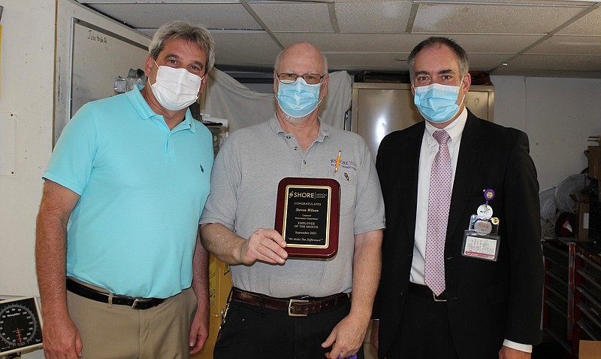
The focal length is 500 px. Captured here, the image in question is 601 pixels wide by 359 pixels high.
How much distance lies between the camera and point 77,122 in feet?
6.31

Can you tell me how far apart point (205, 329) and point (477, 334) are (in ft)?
4.01

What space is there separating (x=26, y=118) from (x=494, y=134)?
2.36 m

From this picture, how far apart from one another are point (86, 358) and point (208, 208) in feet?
2.45

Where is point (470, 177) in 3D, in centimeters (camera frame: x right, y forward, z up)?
(72, 211, 1)

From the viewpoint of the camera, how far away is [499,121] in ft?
18.5

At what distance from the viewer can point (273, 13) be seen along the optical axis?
3.11m

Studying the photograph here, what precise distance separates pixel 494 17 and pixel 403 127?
87.0 inches

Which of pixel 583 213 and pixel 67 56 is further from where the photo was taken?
pixel 583 213

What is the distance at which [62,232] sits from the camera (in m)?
1.86

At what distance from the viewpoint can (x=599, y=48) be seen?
3.89m

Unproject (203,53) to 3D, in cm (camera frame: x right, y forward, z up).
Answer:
(-43, 221, 56)

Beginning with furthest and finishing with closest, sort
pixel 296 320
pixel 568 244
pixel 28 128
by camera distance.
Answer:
1. pixel 568 244
2. pixel 28 128
3. pixel 296 320

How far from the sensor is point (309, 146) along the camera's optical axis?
208 cm

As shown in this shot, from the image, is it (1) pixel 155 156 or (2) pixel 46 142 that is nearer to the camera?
(1) pixel 155 156

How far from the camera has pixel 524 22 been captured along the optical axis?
3139 millimetres

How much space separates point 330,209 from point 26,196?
179cm

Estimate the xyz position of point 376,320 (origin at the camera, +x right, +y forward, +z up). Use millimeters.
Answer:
(375, 2475, -702)

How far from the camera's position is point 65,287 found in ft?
6.11

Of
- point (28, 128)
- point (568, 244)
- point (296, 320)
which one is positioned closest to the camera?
point (296, 320)

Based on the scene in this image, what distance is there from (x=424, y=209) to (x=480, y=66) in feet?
10.7

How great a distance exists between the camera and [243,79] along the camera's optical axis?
579 cm
